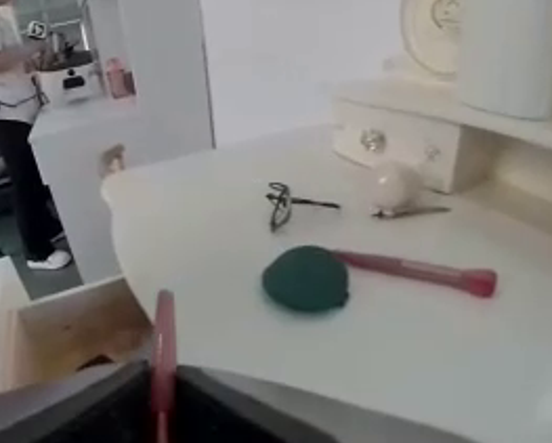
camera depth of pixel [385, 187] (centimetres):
29
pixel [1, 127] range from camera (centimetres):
102
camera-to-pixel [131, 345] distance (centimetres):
31
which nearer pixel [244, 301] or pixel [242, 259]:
pixel [244, 301]
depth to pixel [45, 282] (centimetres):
123
